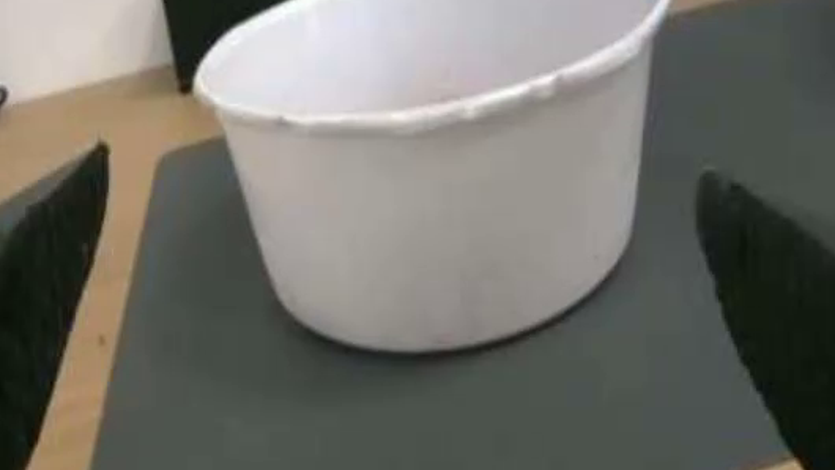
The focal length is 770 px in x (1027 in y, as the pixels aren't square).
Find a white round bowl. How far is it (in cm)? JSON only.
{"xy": [432, 119], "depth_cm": 27.0}
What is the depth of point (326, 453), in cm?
29.6
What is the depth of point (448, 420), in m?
0.298
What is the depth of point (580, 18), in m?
0.419
